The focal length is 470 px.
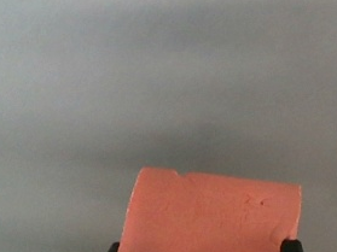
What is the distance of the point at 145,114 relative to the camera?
343mm

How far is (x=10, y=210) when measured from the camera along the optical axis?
439mm

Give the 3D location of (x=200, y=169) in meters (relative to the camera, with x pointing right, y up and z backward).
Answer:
(0.023, -0.031, -0.338)

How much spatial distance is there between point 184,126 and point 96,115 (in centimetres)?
7.2

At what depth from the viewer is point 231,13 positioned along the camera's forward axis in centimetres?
29.2

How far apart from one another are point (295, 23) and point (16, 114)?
0.242 m

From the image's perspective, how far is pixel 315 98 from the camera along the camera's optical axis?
0.283 m

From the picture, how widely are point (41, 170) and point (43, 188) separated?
1.6 cm

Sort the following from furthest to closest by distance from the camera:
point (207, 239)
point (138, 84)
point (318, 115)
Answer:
point (138, 84) → point (318, 115) → point (207, 239)

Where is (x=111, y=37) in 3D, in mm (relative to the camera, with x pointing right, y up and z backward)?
(-39, 63, -336)

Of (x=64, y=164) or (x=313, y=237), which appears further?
(x=64, y=164)

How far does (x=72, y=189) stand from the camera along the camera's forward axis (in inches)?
15.67

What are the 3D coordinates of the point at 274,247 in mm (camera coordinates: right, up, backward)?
(33, -38, -145)

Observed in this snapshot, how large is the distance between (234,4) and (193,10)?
28 millimetres

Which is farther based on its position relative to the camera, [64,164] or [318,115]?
[64,164]

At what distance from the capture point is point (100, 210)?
391 millimetres

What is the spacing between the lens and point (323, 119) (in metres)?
0.285

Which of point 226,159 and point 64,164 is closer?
point 226,159

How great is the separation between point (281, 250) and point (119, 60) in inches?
8.78

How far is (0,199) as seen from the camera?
1.446ft

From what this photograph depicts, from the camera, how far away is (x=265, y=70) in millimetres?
294

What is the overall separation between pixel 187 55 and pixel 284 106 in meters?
0.073

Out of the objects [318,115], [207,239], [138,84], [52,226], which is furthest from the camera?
[52,226]
